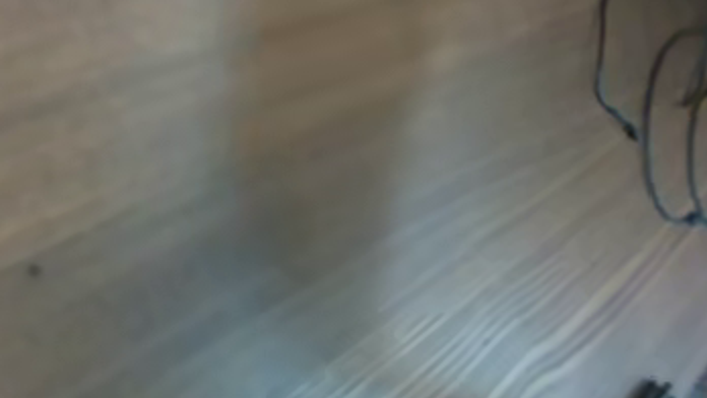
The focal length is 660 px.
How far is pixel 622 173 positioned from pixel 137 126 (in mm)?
477

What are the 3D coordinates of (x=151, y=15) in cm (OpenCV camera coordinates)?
(-9.7, -8.8, 30.9)

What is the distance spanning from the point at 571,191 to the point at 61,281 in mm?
427

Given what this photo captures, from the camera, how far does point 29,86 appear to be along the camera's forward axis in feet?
0.871

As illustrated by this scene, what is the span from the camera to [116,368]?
0.284m

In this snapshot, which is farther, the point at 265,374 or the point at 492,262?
the point at 492,262

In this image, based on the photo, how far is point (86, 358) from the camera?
274 millimetres

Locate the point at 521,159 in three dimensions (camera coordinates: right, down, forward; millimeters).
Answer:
(124, -29, 520)

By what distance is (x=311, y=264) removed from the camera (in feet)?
1.210

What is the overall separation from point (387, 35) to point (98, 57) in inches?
7.71

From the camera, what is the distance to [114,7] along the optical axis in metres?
0.296

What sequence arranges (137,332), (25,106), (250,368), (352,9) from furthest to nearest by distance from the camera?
(352,9) → (250,368) → (137,332) → (25,106)

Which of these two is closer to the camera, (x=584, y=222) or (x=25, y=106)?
(x=25, y=106)

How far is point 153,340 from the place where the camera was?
0.976 ft

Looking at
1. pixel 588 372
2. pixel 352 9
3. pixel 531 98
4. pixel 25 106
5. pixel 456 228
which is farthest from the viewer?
pixel 588 372

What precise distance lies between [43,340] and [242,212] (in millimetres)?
118

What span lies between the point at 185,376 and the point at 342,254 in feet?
0.392

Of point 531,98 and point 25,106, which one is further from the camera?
point 531,98

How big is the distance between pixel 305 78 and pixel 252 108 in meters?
0.043

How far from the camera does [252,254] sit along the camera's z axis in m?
0.341

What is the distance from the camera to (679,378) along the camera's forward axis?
0.695 m

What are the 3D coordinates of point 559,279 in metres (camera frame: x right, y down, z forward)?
(0.161, 0.065, 0.549)

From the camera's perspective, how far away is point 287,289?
356 mm
